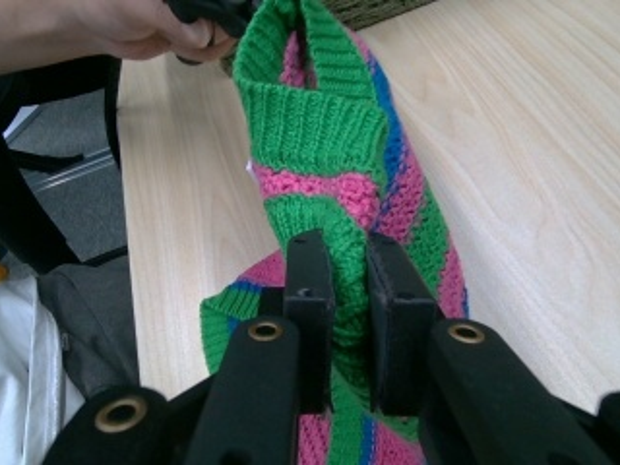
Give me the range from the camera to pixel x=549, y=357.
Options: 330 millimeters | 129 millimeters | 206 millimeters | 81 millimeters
206 millimeters
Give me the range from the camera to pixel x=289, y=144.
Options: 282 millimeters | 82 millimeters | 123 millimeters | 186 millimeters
123 millimeters
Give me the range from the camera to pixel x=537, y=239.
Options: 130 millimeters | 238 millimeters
238 millimeters
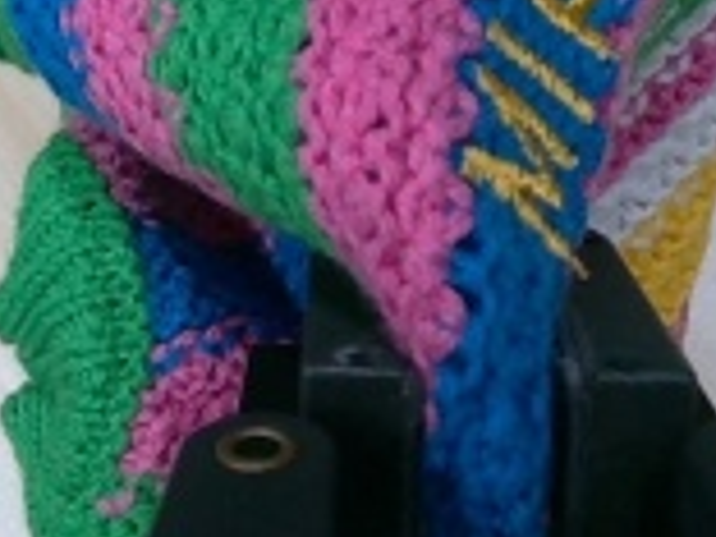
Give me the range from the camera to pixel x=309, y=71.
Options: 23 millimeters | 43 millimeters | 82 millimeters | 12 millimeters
82 millimeters
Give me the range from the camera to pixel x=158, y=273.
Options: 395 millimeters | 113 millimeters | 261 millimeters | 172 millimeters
113 millimeters
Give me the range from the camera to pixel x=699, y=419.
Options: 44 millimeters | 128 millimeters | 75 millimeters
75 millimeters
